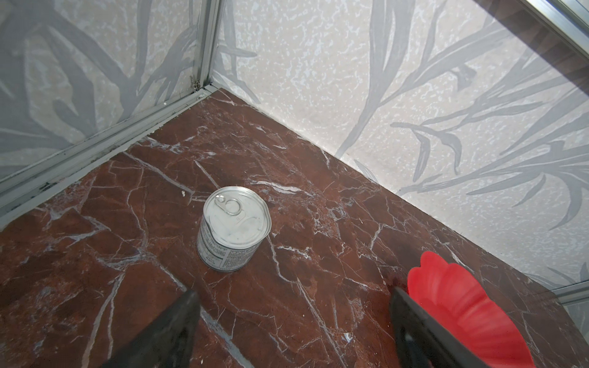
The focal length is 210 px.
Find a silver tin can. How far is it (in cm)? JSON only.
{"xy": [233, 229], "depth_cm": 22.0}
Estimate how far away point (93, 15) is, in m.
0.26
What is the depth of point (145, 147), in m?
0.30
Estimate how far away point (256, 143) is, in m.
0.42
